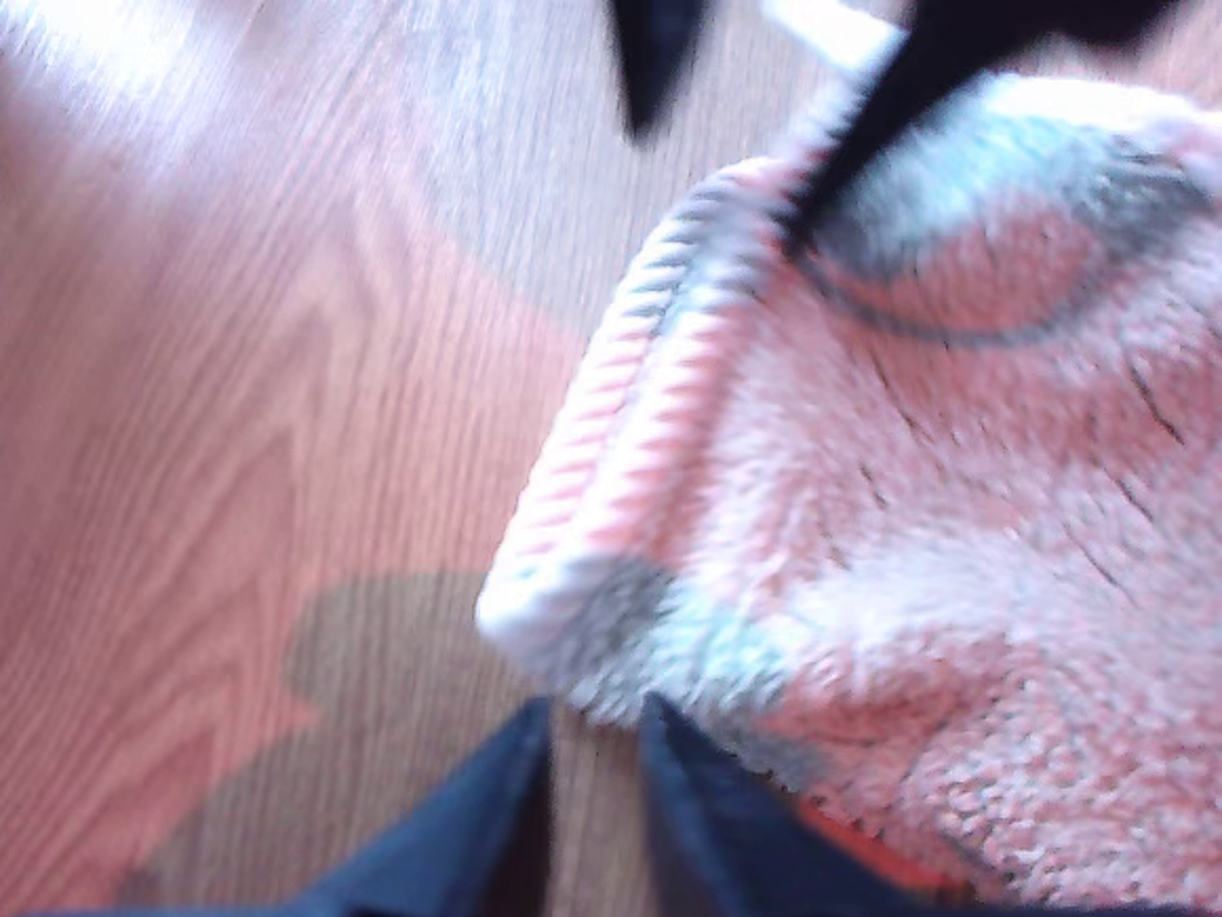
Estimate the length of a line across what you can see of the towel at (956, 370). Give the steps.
True size ≈ 15.2 cm
Edge pixels: (833, 814), (1038, 77)
Apparent size = √((1038 - 833)² + (814 - 77)²) = 765 px
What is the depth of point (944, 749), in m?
0.172
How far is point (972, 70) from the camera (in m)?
0.133
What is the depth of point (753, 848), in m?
0.089
